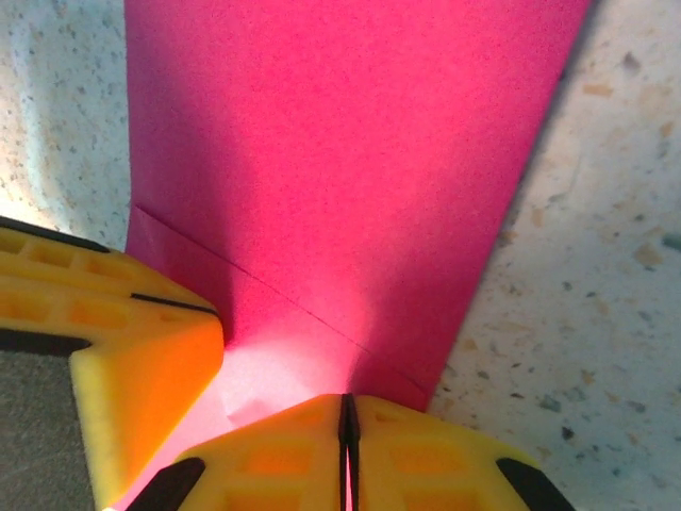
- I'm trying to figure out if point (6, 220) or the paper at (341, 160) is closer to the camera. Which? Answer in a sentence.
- Between point (6, 220) and the paper at (341, 160), the one that comes first in depth is the paper at (341, 160).
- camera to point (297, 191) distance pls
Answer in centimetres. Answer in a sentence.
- Point (297, 191) has a depth from the camera of 8.4 cm.
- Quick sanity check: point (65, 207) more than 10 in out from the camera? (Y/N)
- N
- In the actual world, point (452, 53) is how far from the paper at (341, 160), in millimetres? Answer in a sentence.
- A string stretched from point (452, 53) to the paper at (341, 160) would measure 26 mm.
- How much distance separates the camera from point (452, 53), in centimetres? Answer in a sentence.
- In this image, the depth of point (452, 53) is roughly 6.0 cm.
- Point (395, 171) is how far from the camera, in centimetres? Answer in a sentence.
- The range from the camera to point (395, 171) is 7.1 cm.
